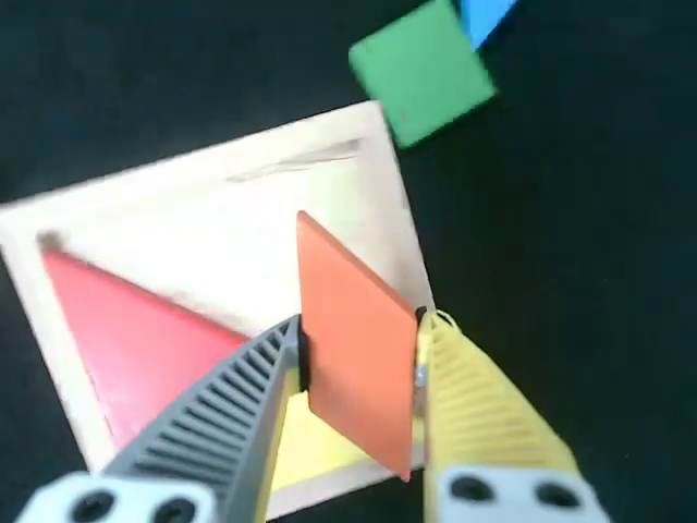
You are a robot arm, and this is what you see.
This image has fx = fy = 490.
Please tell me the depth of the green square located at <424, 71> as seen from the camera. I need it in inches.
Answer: I'd say 6.2 in.
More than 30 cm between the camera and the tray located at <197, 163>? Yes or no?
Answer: no
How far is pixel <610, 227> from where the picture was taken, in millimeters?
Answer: Depth: 180 mm.
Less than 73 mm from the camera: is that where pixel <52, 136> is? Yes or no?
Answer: no
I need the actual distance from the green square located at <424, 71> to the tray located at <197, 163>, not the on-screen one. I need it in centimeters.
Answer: About 7.7 cm, straight-line.
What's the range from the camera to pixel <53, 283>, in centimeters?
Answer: Around 15.1 cm.
